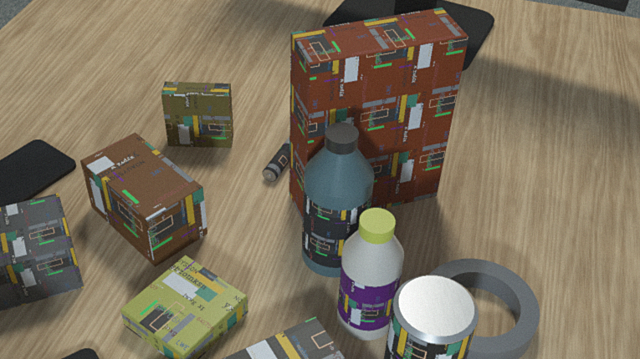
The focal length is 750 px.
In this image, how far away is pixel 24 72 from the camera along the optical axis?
98.5cm

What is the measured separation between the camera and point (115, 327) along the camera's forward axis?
2.280ft

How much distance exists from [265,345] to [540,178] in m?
0.402

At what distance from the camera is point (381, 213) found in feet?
2.068

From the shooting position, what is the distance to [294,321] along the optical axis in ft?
2.320

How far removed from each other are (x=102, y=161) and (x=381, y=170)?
286 millimetres

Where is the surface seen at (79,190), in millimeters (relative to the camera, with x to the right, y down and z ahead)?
(-266, 12, 826)

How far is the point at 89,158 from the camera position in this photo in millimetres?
763

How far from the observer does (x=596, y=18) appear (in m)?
1.137

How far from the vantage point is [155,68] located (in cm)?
100.2

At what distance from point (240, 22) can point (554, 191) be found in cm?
51.2

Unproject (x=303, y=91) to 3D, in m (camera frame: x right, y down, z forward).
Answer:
(-0.015, -0.082, 0.693)

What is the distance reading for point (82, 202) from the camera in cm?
81.3

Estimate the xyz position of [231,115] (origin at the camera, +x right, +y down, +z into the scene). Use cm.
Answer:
(-10.3, -7.4, 87.0)

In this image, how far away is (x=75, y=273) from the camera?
27.96 inches

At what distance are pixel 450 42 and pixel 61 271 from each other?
422mm
